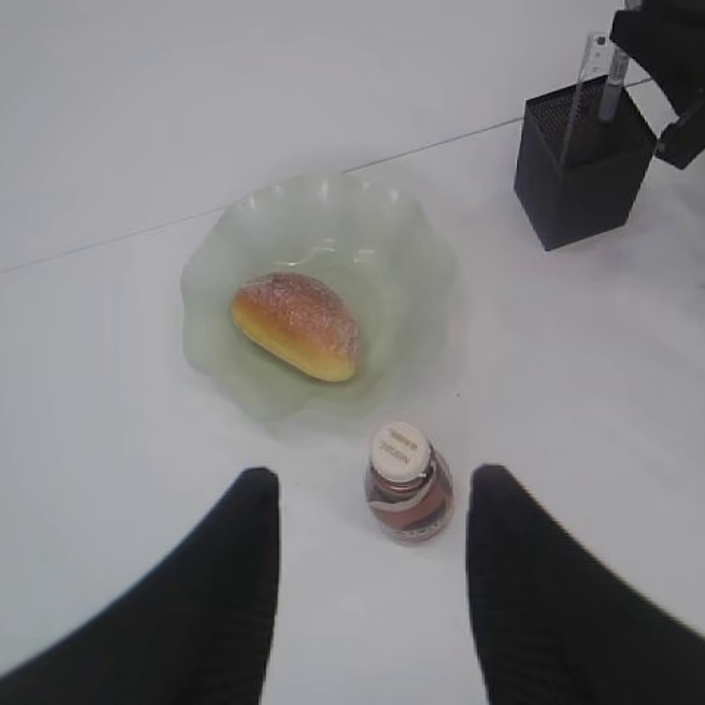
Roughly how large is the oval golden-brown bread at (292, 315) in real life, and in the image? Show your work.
Real size ≈ 10.5 cm
Endpoints: (244, 286), (358, 355)
Size in the image = sqrt((358 - 244)^2 + (355 - 286)^2) = 133 px
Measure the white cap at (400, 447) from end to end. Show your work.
Real size ≈ 3.2 cm
Endpoints: (400, 422), (400, 482)
Size in the image = 482 - 422 = 60 px
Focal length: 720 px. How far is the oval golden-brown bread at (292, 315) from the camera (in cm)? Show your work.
Depth = focal length * real size / size in the image = 720 * 10.5 / 133 = 56.8 cm
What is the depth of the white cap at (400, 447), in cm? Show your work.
Depth = focal length * real size / size in the image = 720 * 3.2 / 60 = 38.4 cm
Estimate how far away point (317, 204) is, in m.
0.611
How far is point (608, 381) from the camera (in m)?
0.557
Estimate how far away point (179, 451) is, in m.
0.576
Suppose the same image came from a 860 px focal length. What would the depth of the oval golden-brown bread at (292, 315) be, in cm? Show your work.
Depth = focal length * real size / size in the image = 860 * 10.5 / 133 = 67.9 cm
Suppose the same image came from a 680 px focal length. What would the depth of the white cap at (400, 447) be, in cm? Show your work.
Depth = focal length * real size / size in the image = 680 * 3.2 / 60 = 36.3 cm
